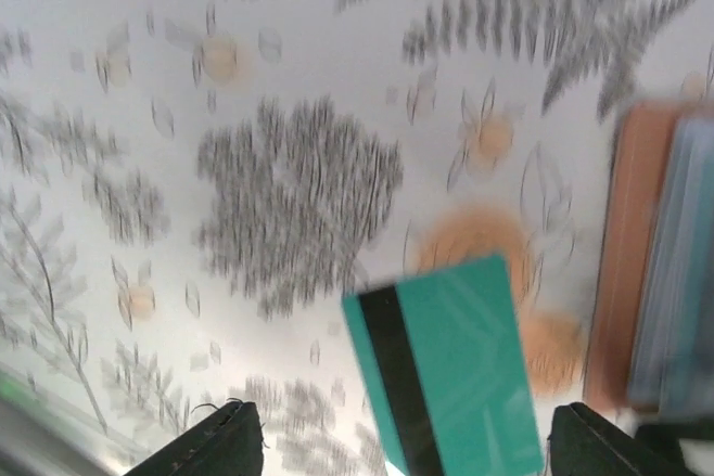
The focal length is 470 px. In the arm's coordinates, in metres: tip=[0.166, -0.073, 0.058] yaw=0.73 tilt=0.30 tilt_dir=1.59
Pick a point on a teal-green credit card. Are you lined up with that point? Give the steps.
Teal-green credit card: pixel (433, 330)
Spot straight below the gripper: (373, 332)
Offset right in the image ≈ 0.019 m
Offset up in the image ≈ -0.001 m
Image right, in the arm's axes = (cos(yaw), sin(yaw)) = (cos(0.73), sin(0.73)) = (0.745, 0.667)
Image up, in the arm's axes = (-sin(yaw), cos(yaw)) = (-0.667, 0.745)
Move = offset right · image right + offset up · image up = 0.019 · (0.745, 0.667) + (-0.001) · (-0.667, 0.745) = (0.015, 0.012) m
New position = tip + move = (0.166, -0.073) + (0.015, 0.012) = (0.181, -0.061) m
Distance to move = √(0.015² + 0.012²) = 0.019 m
Lined up (within 0.02 m)? 0.019 < 0.02, so yes
